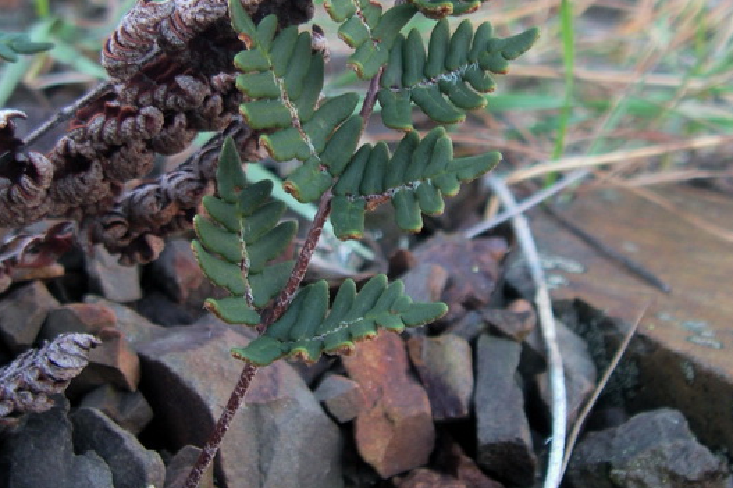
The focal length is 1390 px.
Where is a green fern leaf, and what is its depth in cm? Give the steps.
Pixel: (338, 320)
Edges: (232, 351), (441, 303)
Size in the image = √((441 − 232)² + (351 − 303)²) = 214 px
Physical size ≈ 2.7 cm
Distance = focal length × physical size ÷ size in the image = 1390 × 2.7 ÷ 214 = 17.5 cm
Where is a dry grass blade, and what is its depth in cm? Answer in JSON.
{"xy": [555, 423], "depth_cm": 22.3}
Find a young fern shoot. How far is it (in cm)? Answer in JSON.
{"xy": [388, 57], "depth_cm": 18.0}
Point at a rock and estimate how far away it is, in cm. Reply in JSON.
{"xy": [258, 437], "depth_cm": 21.2}
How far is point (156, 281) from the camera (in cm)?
24.4
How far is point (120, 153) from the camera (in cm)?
19.1
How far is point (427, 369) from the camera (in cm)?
23.2
